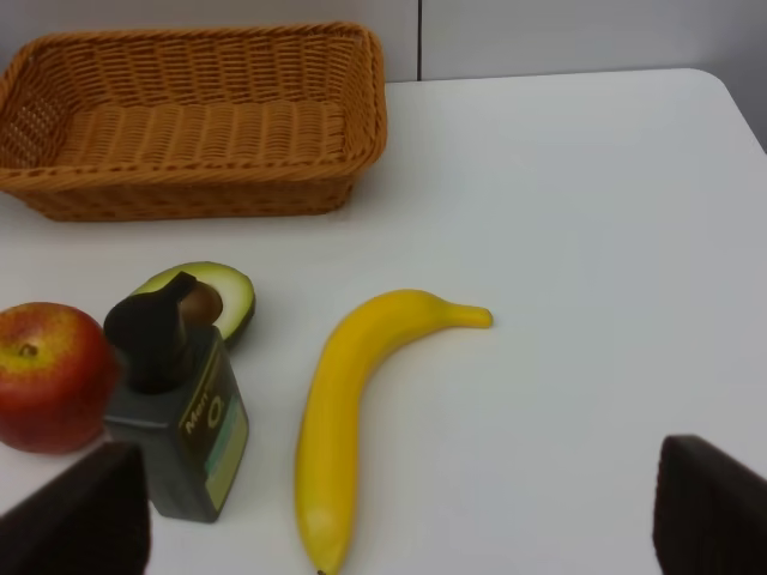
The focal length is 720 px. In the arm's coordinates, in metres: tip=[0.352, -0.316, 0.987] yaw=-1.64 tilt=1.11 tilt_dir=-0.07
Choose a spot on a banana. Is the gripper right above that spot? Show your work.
Banana: pixel (396, 318)
Spot straight below the gripper: below the image
Error right in the image ≈ 0.003 m
Error up in the image ≈ 0.228 m
Image right, in the arm's axes = (cos(yaw), sin(yaw)) = (cos(-1.64), sin(-1.64)) = (-0.069, -0.998)
Image up, in the arm's axes = (-sin(yaw), cos(yaw)) = (0.998, -0.069)
Move = error right × image right + error up × image up = 0.003 × (-0.069, -0.998) + 0.228 × (0.998, -0.069) = (0.227, -0.019) m
New position = tip + move = (0.352, -0.316) + (0.227, -0.019) = (0.579, -0.335) m
Distance to move = √(0.227² + (-0.019)²) = 0.228 m
Lined up (within 0.02 m)? 0.228 ≥ 0.02, so no
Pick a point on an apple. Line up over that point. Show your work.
Apple: pixel (60, 370)
Spot straight below the gripper: below the image
Error right in the image ≈ -0.176 m
Error up in the image ≈ 0.167 m
Image right, in the arm's axes = (cos(yaw), sin(yaw)) = (cos(-1.64), sin(-1.64)) = (-0.069, -0.998)
Image up, in the arm's axes = (-sin(yaw), cos(yaw)) = (0.998, -0.069)
Move = error right × image right + error up × image up = -0.176 × (-0.069, -0.998) + 0.167 × (0.998, -0.069) = (0.179, 0.164) m
New position = tip + move = (0.352, -0.316) + (0.179, 0.164) = (0.531, -0.152) m
Distance to move = √(0.179² + 0.164²) = 0.243 m
Lined up already (within 0.02 m)? 0.243 ≥ 0.02, so no
